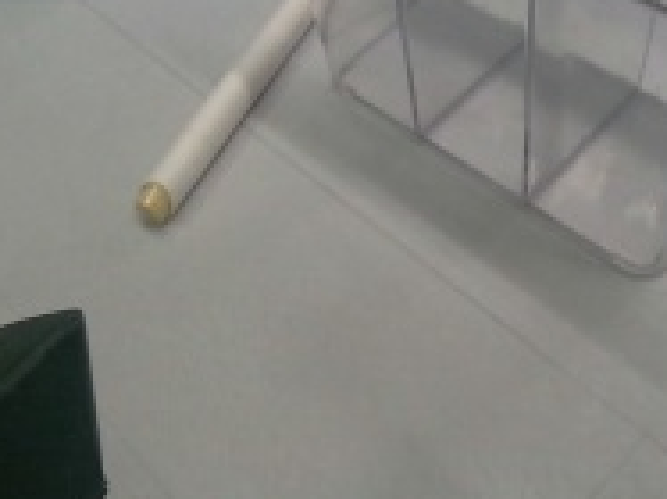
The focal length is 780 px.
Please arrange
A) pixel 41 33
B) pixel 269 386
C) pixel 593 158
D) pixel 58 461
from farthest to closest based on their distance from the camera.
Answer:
1. pixel 41 33
2. pixel 269 386
3. pixel 593 158
4. pixel 58 461

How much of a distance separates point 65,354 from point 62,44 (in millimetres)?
244

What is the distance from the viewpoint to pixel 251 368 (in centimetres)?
21.2

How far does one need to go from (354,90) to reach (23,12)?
5.74 inches

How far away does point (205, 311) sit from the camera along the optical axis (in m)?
0.224

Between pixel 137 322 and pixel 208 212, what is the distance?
41 mm

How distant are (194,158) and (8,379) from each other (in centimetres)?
17.5

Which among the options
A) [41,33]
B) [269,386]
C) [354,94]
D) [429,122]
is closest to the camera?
[269,386]

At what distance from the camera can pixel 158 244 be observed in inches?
9.48

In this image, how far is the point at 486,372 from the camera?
0.651 feet

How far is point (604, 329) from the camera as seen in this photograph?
19.8 cm

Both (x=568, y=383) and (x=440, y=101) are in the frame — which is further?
(x=440, y=101)

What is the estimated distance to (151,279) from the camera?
0.768 ft

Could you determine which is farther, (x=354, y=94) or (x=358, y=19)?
(x=354, y=94)

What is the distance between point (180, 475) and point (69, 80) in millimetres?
159

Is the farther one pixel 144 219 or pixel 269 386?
pixel 144 219

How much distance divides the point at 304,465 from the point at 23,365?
12.6cm

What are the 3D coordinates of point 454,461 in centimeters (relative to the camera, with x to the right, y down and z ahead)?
(3.0, 5.2, 18.7)

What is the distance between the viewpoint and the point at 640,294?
0.202m

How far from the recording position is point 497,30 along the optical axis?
0.583 ft

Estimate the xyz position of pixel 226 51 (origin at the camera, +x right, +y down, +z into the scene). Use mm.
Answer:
(-37, -70, 283)

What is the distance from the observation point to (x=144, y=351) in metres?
0.221

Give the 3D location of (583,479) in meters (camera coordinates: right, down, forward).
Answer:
(0.060, 0.055, 0.179)
